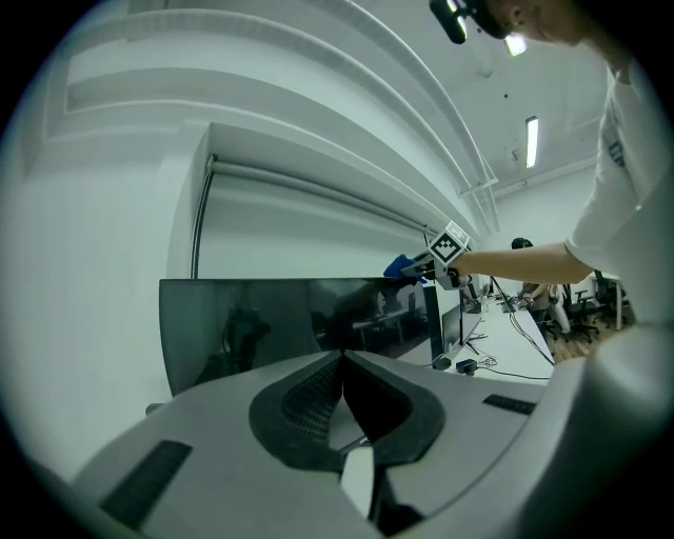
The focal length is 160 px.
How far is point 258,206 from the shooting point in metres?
0.629

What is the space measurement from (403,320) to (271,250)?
560 millimetres

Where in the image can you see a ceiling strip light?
(532,142)

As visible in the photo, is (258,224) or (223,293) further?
(258,224)

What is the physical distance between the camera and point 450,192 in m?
1.513

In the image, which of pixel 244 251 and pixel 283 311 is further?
pixel 244 251

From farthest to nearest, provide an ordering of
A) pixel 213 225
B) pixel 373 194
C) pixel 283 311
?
pixel 373 194, pixel 213 225, pixel 283 311

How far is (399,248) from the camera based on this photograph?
1206mm

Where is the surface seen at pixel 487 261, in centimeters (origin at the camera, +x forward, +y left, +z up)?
(29.8, -35.1, 2.2)

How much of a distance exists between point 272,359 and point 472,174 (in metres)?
1.979

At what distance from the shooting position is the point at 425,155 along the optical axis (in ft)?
3.835

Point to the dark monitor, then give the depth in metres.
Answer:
(295,321), 0.246 metres

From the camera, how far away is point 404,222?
4.287 feet

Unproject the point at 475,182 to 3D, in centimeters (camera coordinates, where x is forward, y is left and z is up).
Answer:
(123.1, -142.3, 92.3)

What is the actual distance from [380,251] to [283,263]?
660 millimetres

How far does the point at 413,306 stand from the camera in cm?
44.6

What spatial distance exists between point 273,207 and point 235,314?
0.607m

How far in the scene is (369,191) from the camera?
0.934 meters

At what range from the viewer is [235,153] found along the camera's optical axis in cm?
51.6
